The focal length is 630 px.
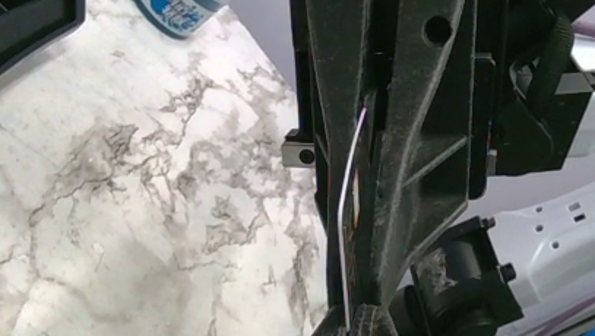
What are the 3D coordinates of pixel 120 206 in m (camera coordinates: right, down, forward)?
(-0.107, 0.025, 0.405)

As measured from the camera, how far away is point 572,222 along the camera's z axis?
17.19 inches

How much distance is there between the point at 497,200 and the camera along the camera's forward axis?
774mm

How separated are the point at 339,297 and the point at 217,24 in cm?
55.7

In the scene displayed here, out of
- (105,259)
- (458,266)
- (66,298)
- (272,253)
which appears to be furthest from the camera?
(272,253)

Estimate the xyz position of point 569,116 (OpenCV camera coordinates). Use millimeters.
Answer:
(141, -27, 317)

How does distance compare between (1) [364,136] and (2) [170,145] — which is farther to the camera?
(2) [170,145]

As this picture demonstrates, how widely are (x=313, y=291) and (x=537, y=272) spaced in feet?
0.62

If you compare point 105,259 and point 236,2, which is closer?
point 105,259

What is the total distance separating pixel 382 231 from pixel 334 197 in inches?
0.74

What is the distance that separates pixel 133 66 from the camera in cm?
50.8

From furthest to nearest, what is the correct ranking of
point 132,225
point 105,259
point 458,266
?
point 458,266
point 132,225
point 105,259

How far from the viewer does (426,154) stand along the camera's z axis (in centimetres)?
19.7

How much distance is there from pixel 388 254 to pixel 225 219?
0.34 meters

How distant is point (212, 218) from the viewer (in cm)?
47.4

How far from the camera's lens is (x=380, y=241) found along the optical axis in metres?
0.16

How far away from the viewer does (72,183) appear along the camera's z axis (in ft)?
1.27

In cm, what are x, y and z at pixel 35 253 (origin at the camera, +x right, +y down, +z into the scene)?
(-13.1, 4.4, 33.7)

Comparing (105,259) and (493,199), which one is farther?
(493,199)

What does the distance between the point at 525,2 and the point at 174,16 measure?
1.157 feet

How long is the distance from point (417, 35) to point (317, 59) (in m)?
0.03

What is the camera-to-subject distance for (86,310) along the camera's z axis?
0.34 metres

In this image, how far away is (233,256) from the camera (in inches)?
18.48
